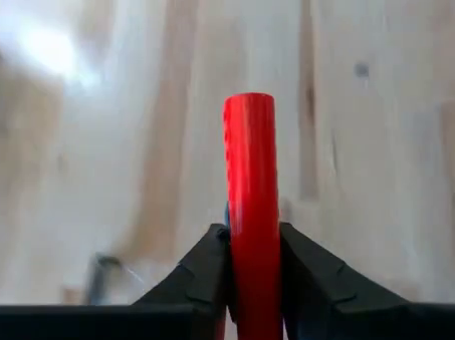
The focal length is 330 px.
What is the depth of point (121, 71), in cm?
26.9
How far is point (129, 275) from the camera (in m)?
0.206
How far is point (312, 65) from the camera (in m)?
0.206
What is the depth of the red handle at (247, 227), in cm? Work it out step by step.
Actual span ≈ 1.2 cm
Edge pixels: (231, 228), (277, 226)
Span in pixels = √((277 - 231)² + (228 - 226)²) = 46 px
Depth = focal length × actual span / span in pixels = 330 × 1.2 / 46 = 8.6 cm
